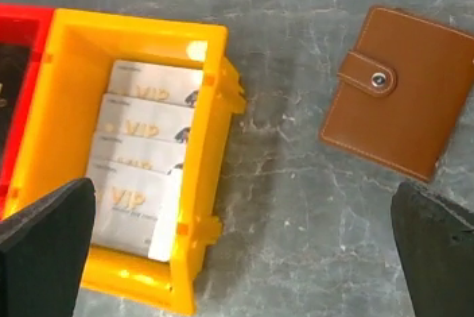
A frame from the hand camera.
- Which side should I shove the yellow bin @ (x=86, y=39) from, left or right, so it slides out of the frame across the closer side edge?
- Right
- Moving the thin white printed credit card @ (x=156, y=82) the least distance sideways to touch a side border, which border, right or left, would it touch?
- Left
